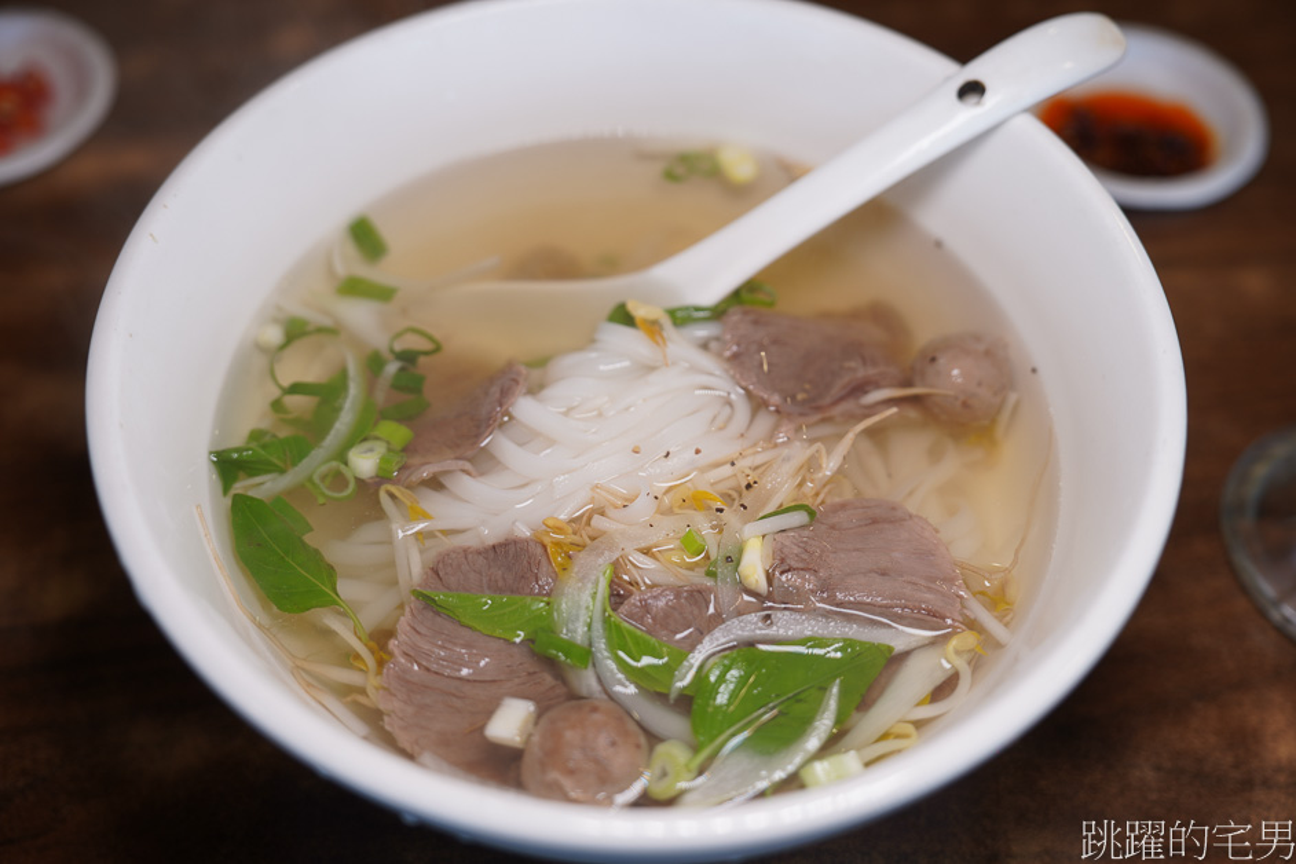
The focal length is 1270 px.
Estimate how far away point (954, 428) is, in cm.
22.5
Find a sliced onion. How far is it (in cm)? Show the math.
Location: (791, 632)
Opposite edges: (684, 659), (934, 632)
Size in the image = √((934 − 684)² + (659 − 632)²) = 251 px
Physical size ≈ 3.9 cm
Depth = focal length × physical size ÷ size in the image = 1270 × 3.9 ÷ 251 = 19.7 cm
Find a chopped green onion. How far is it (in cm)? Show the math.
Location: (706, 311)
Opposite edges: (610, 322), (776, 295)
Size in the image = √((776 − 610)² + (322 − 295)²) = 168 px
Physical size ≈ 3.2 cm
Depth = focal length × physical size ÷ size in the image = 1270 × 3.2 ÷ 168 = 24.2 cm
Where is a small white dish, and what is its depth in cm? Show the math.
Location: (1201, 95)
Opposite edges: (1148, 26), (1221, 198)
Size in the image = √((1221 − 1148)² + (198 − 26)²) = 187 px
Physical size ≈ 4.5 cm
Depth = focal length × physical size ÷ size in the image = 1270 × 4.5 ÷ 187 = 30.6 cm
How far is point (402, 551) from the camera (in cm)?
21.1
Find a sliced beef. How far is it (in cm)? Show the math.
Location: (467, 662)
Opposite edges: (442, 758), (502, 541)
Size in the image = √((502 − 442)² + (758 − 541)²) = 225 px
Physical size ≈ 3.4 cm
Depth = focal length × physical size ÷ size in the image = 1270 × 3.4 ÷ 225 = 19.2 cm
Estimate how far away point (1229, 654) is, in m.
0.219
